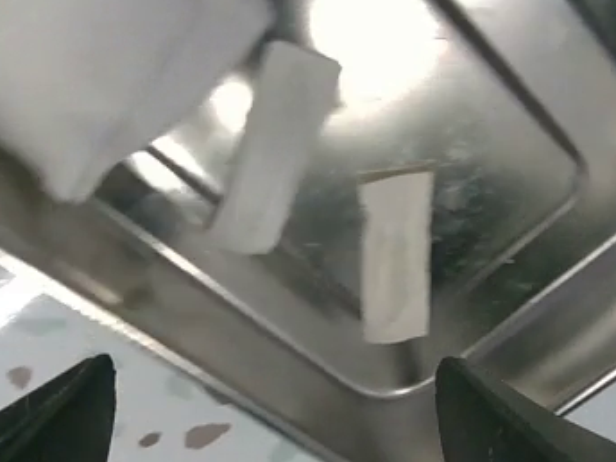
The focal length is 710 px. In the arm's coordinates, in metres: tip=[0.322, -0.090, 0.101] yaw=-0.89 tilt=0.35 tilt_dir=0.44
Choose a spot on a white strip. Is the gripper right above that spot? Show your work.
White strip: pixel (296, 95)
Spot straight below the gripper: (252, 200)
Error right in the picture ≈ 0.014 m
Error up in the picture ≈ 0.033 m
Picture right, in the arm's axes = (cos(yaw), sin(yaw)) = (cos(-0.89), sin(-0.89)) = (0.629, -0.777)
Picture up, in the arm's axes = (-sin(yaw), cos(yaw)) = (0.777, 0.629)
Move = error right · picture right + error up · picture up = 0.014 · (0.629, -0.777) + 0.033 · (0.777, 0.629) = (0.034, 0.010) m
New position = tip + move = (0.322, -0.090) + (0.034, 0.010) = (0.356, -0.080) m
Length of the move = √(0.034² + 0.010²) = 0.035 m
Lined up (within 0.02 m)? 0.035 ≥ 0.02, so no
